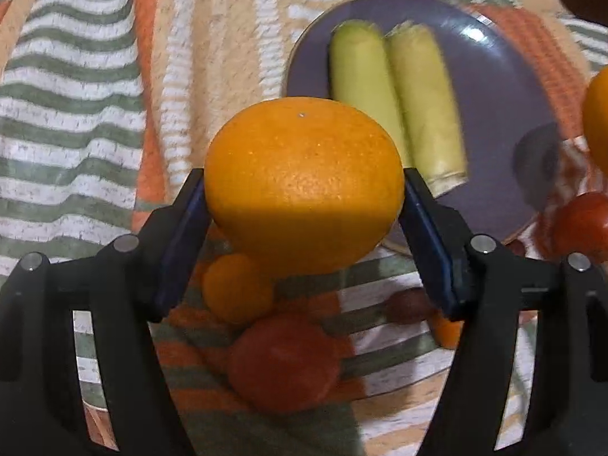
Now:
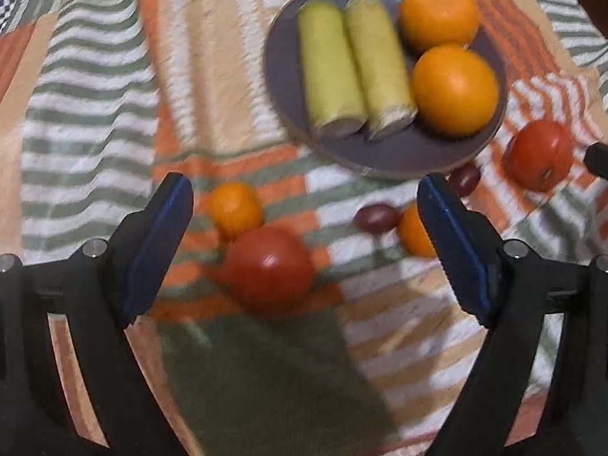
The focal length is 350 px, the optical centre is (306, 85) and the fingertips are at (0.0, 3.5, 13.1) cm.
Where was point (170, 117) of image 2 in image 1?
[159, 152]
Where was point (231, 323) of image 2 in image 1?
[232, 419]
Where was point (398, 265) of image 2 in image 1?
[426, 358]
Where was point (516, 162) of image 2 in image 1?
[564, 239]
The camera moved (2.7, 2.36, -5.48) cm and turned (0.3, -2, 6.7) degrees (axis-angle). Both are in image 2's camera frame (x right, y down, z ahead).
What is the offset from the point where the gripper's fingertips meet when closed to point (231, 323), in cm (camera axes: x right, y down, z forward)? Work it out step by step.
Match in image 1: (232, 419)
Lens distortion: too large to triangulate
Estimated depth ≈ 15.2 cm
Right of the camera ≈ -4.0 cm
Down from the camera ≈ 12.7 cm
Offset = (right, down, depth) - fingertips = (-4.0, 12.7, 15.2) - (0.0, 3.5, 13.1) = (-4.0, 9.2, 2.1) cm
If I closed now, would that point be between the fingertips? no
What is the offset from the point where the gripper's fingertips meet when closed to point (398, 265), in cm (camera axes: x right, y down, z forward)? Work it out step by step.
Match in image 1: (426, 358)
Lens distortion: too large to triangulate
Estimated depth ≈ 17.8 cm
Right of the camera ≈ 5.3 cm
Down from the camera ≈ 10.4 cm
Offset = (right, down, depth) - fingertips = (5.3, 10.4, 17.8) - (0.0, 3.5, 13.1) = (5.3, 6.9, 4.7) cm
If I closed now, would that point be between the fingertips? no
